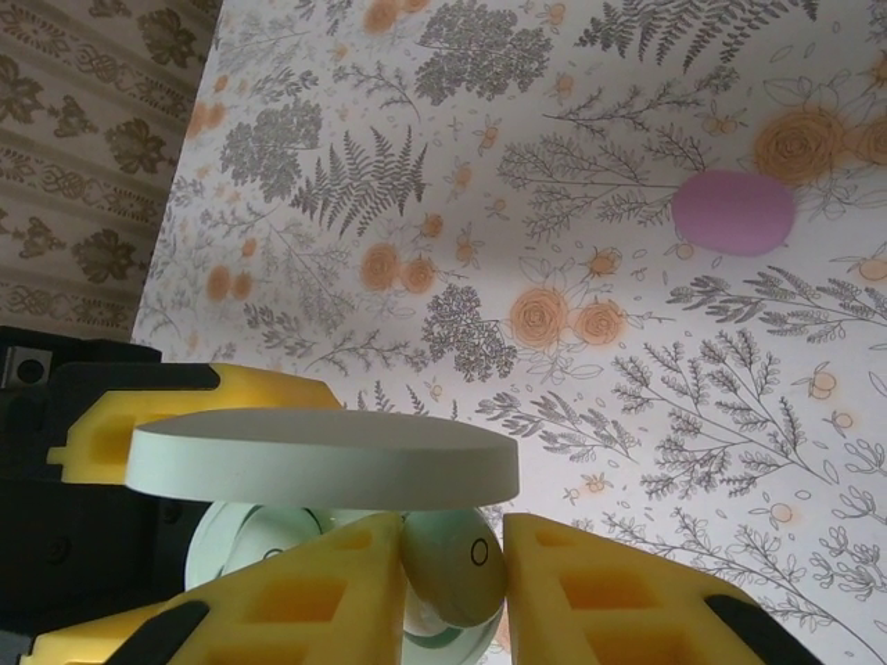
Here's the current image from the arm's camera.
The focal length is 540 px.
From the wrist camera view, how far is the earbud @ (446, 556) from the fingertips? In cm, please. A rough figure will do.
It's 1 centimeter.
